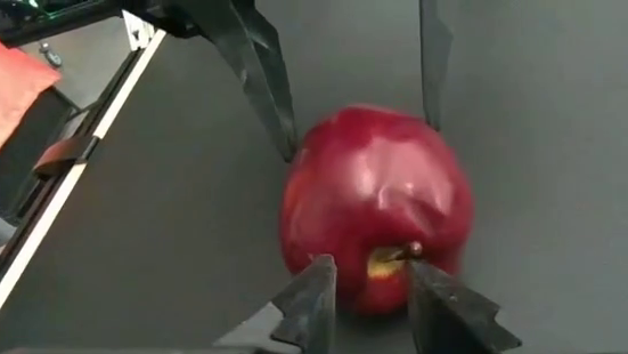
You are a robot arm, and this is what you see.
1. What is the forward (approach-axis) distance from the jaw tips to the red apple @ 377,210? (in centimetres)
1.1
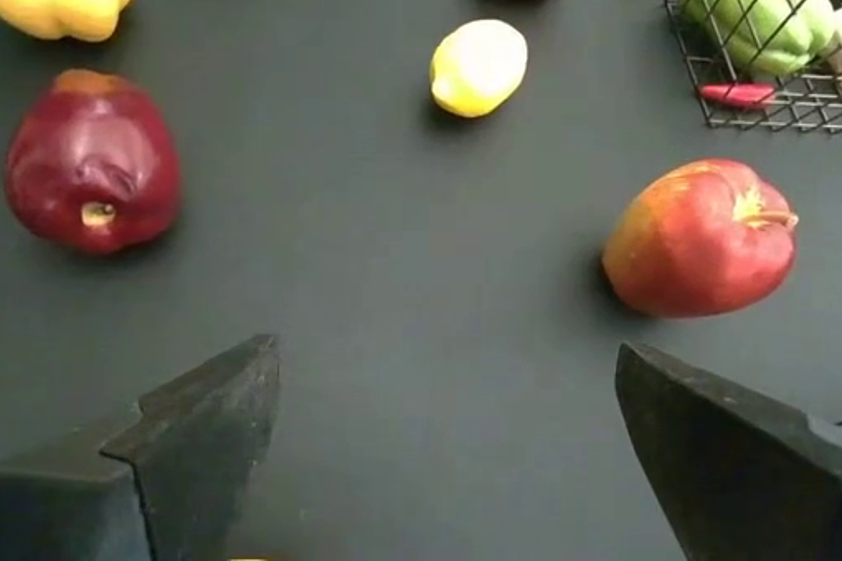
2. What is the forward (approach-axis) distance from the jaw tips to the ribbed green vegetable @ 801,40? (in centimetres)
28.3
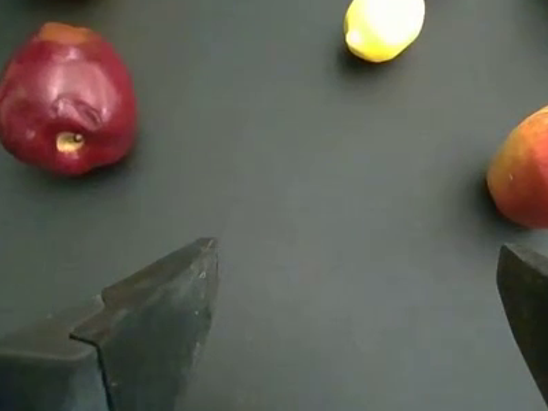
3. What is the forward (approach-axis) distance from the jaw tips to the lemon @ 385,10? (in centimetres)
22.8
